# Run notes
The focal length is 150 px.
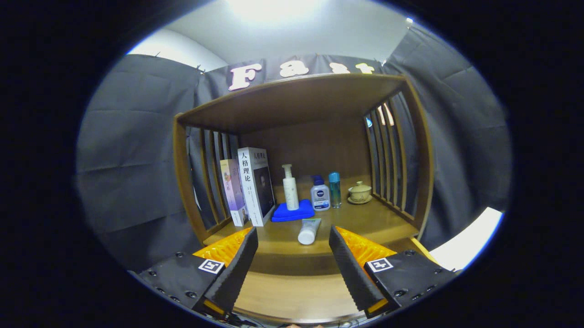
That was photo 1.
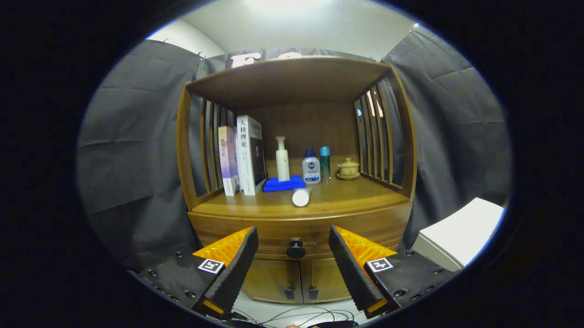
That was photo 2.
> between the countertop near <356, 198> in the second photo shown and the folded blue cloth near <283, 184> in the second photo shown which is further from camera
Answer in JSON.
{"result": "folded blue cloth"}
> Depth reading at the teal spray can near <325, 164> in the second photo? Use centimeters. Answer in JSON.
{"result_cm": 51.7}
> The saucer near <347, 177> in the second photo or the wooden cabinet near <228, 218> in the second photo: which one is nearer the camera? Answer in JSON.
{"result": "wooden cabinet"}
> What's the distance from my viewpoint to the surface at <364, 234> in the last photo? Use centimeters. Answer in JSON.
{"result_cm": 26.6}
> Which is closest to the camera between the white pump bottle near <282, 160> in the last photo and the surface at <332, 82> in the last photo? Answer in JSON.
{"result": "surface at <332, 82> in the last photo"}
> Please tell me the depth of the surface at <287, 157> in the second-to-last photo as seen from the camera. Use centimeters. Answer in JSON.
{"result_cm": 59.5}
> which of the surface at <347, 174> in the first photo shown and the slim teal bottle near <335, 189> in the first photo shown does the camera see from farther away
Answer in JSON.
{"result": "surface at <347, 174> in the first photo shown"}
